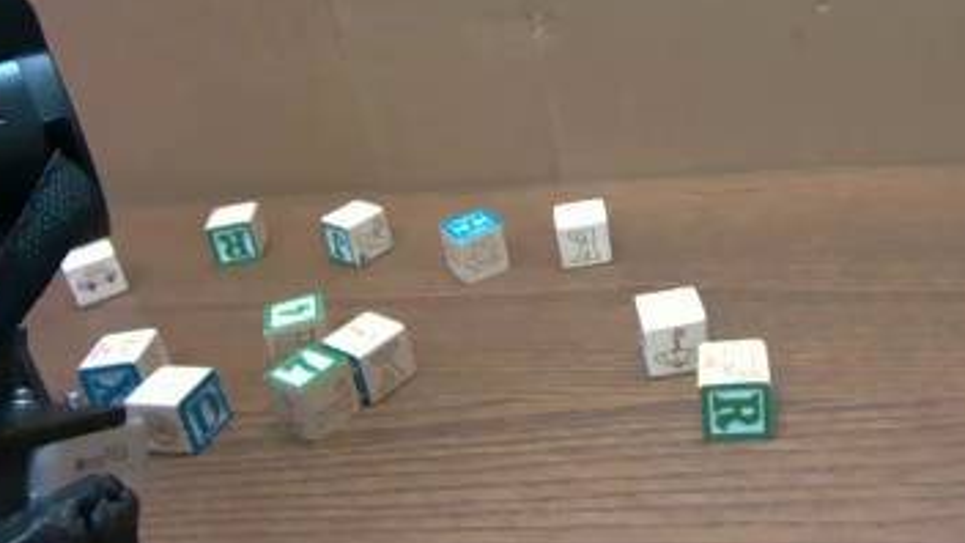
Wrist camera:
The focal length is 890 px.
the teal-lettered cube near <733, 357> real width: 1.2 inches
depth of the teal-lettered cube near <733, 357>: 15.2 inches
